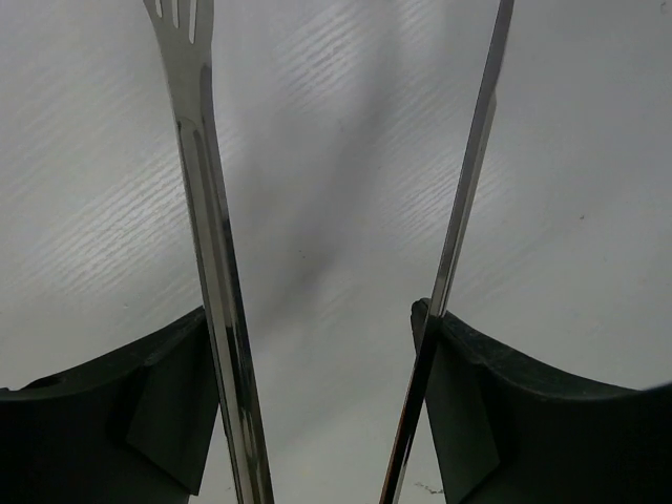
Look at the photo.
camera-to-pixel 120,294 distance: 19.5 centimeters
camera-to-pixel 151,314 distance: 19.9 centimeters
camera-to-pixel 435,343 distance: 11.2 centimeters
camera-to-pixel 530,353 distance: 23.7 centimeters
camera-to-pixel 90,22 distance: 16.5 centimeters
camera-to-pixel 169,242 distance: 19.1 centimeters
